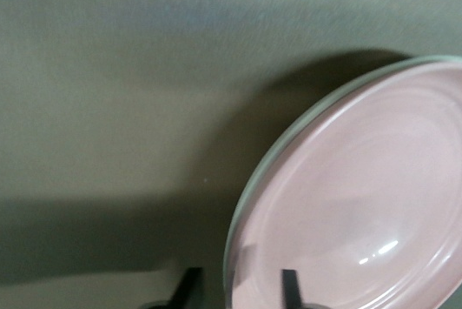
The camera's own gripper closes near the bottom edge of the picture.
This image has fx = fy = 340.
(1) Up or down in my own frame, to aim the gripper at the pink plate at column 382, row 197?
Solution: up
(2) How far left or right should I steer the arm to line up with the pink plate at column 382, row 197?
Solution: right by 8 centimeters
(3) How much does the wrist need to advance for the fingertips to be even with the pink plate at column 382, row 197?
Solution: 3 centimeters
